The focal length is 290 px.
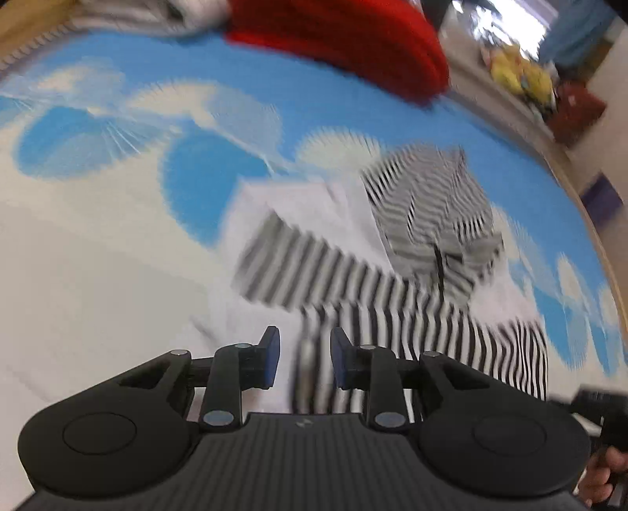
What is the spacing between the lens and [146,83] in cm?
37.6

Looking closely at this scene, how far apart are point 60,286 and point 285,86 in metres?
0.490

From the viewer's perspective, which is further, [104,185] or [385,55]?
[385,55]

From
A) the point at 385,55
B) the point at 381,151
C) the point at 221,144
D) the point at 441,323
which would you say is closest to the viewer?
the point at 441,323

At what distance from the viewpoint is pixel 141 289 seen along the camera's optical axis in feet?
0.734

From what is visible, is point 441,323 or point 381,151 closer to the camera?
point 441,323

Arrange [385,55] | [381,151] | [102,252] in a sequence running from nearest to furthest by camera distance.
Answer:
[102,252] → [381,151] → [385,55]

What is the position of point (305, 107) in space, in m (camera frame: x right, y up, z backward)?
(-0.003, 0.269, -0.455)

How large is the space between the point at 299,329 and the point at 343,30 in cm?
65.3

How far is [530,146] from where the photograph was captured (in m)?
0.987

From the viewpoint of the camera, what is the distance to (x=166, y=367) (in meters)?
0.084

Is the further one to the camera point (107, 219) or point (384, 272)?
point (384, 272)

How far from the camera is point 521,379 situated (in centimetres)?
27.8

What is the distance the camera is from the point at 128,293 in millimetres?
218

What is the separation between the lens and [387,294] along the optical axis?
0.294 metres

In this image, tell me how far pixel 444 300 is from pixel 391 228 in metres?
0.105

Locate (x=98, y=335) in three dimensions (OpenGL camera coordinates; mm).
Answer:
(-172, -58, -191)

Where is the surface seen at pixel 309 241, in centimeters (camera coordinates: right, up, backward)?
(0.2, 2.3, -29.4)

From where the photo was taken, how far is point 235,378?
0.260 feet

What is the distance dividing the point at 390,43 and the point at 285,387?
70.2 cm

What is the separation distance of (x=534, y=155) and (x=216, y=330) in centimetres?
138.7

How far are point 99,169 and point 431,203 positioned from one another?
0.436 m

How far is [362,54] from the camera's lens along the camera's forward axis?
56.1cm
